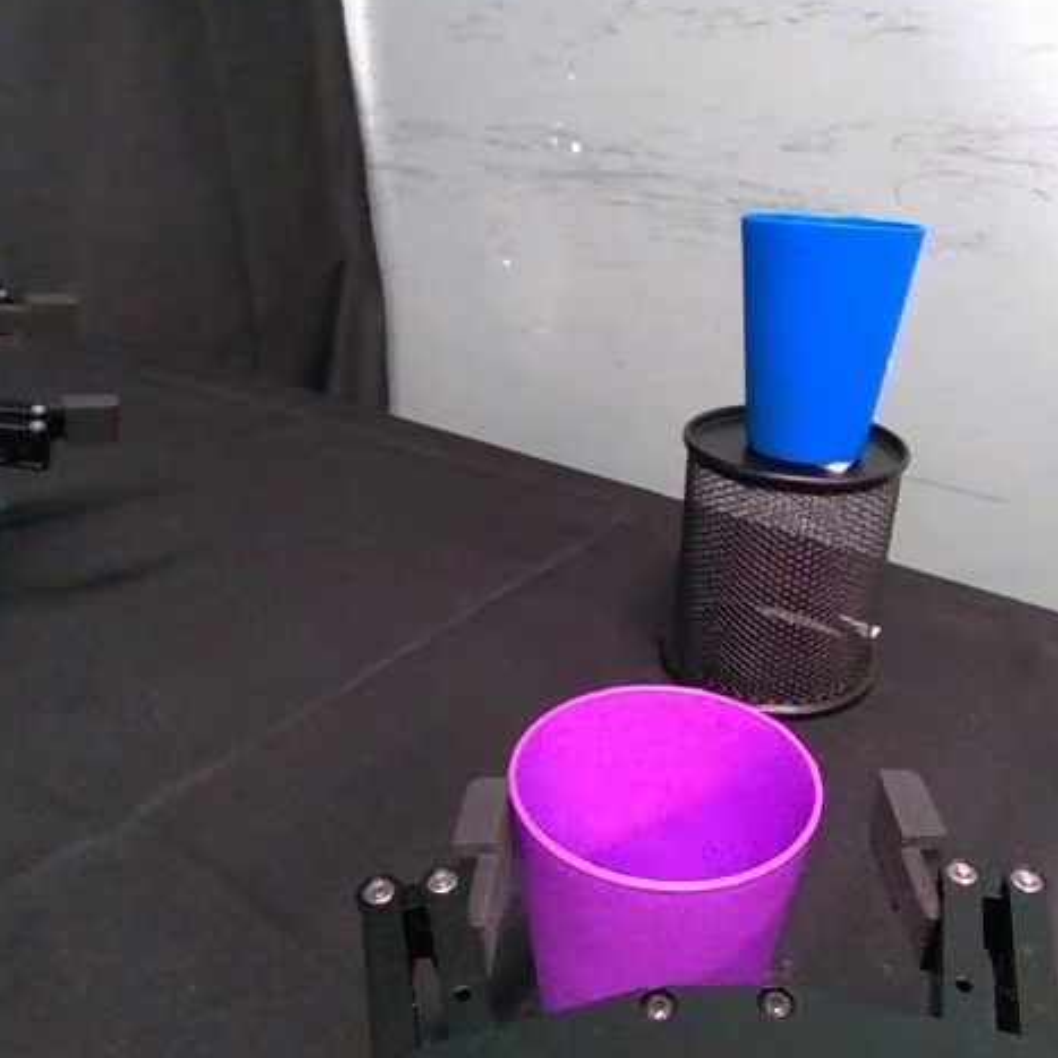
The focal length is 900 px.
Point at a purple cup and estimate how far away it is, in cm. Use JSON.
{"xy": [667, 803], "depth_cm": 17.8}
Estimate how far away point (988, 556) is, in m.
0.72
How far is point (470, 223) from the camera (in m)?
0.94
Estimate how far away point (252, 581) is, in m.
0.42
